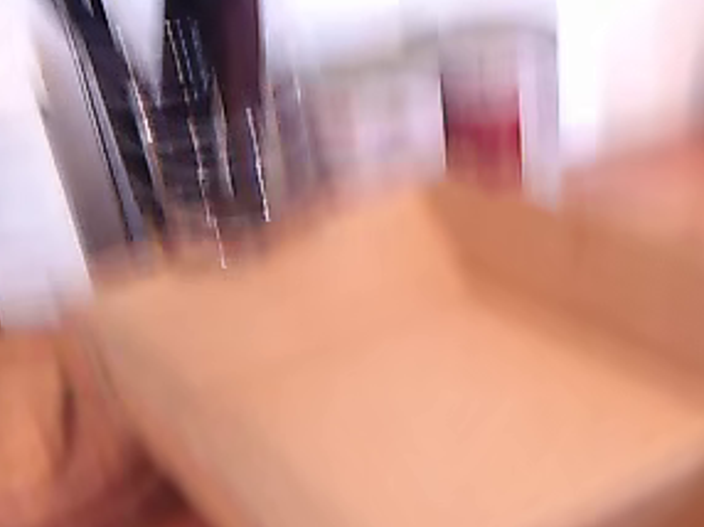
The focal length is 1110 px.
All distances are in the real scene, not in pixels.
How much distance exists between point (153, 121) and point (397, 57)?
14.1 centimetres

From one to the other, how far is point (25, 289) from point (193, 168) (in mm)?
115

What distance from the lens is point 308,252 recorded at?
545 millimetres

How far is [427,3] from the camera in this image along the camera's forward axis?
72.9 centimetres

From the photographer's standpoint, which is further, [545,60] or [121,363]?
[545,60]

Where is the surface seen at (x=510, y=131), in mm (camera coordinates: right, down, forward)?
(99, -82, 695)

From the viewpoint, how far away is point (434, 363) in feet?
1.56

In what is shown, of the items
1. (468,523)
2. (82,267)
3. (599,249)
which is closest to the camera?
(468,523)

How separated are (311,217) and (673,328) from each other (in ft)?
0.62

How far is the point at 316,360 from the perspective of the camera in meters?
0.49

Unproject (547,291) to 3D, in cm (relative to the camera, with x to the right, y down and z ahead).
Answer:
(9.0, 1.3, 51.0)

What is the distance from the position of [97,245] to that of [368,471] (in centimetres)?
28.1

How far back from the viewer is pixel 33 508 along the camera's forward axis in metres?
0.47

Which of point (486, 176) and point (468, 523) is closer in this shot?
point (468, 523)

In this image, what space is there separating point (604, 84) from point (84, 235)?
0.40 meters

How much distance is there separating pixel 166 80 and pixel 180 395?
183 millimetres

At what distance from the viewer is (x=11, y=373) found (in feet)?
1.82

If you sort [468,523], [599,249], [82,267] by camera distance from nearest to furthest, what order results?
[468,523] < [599,249] < [82,267]

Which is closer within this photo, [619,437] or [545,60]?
[619,437]

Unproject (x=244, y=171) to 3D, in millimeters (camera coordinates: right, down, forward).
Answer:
(-54, -46, 583)

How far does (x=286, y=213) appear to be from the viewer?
1.824 feet

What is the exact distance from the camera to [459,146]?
2.287ft

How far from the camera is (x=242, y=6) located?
57.5 cm
